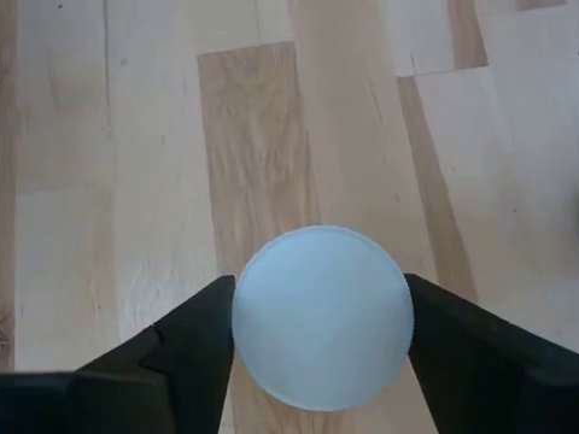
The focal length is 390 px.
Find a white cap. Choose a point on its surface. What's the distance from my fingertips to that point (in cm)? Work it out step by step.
Where the fingertips would meet: at (323, 289), depth ~ 11.0 cm
White cap: at (323, 305), depth ~ 9.7 cm
Forward = object depth - fingertip depth = 9.7 - 11.0 = -1.3 cm
Right of the fingertips ~ -0.1 cm
Down from the fingertips ~ 0.2 cm
Straight-line distance = sqrt(forward**2 + right**2 + down**2) = sqrt((-1.3)**2 + (-0.1)**2 + 0.2**2) = 1.3 cm
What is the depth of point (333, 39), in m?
0.184
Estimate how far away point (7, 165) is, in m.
0.177
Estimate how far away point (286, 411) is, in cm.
15.3
